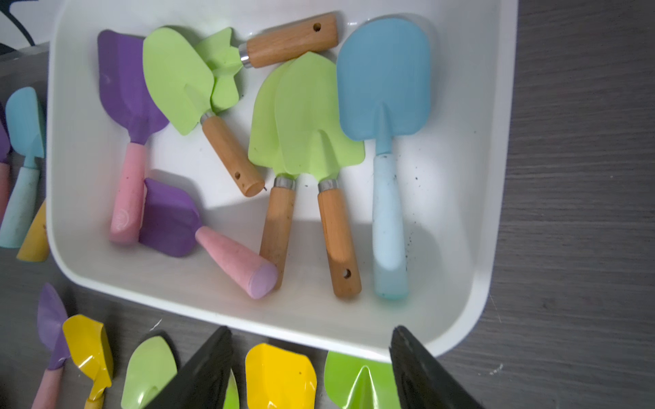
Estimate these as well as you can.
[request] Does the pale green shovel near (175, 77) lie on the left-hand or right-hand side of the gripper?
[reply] Left.
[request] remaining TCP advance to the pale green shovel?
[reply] About 7.1 inches.
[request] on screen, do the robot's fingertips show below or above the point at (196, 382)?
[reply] Above.
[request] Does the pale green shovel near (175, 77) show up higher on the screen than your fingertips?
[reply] Yes.
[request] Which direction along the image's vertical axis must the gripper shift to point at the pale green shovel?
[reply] Up.
